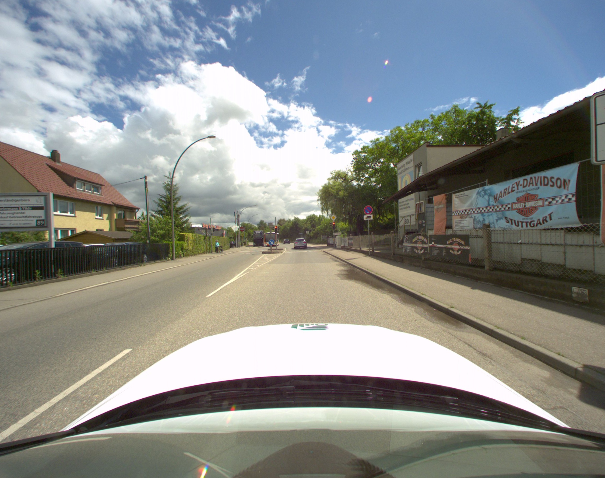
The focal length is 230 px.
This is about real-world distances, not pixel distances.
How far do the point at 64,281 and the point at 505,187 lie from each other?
16.3 meters

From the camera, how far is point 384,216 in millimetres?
37039

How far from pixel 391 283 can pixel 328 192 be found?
26097mm

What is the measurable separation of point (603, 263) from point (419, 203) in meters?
15.1

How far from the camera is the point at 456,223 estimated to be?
28.3ft

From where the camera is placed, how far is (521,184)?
20.0 feet

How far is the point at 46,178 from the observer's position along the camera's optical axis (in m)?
22.4

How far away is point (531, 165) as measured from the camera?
7.06 m

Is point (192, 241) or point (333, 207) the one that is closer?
point (192, 241)

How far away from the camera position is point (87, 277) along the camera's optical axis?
10330 mm

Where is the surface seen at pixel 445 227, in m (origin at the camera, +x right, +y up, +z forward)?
(5.79, 0.41, 9.41)

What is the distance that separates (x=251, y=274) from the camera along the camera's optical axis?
961 cm

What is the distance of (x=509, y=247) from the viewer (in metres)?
6.57

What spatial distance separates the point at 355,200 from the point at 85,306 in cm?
2991

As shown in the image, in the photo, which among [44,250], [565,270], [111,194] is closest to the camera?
[565,270]

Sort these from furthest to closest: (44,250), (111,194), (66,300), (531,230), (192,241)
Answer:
(111,194) → (192,241) → (44,250) → (66,300) → (531,230)

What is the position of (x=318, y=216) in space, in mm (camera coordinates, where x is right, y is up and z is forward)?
(3504, 6664, 70840)

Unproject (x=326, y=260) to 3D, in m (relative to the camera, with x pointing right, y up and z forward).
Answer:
(1.29, -1.47, 14.51)

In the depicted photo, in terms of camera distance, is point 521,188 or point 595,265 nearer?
point 595,265

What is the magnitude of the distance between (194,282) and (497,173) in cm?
1491

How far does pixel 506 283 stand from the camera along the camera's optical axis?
5488 mm

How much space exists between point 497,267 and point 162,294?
10099 millimetres

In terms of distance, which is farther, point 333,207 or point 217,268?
point 333,207
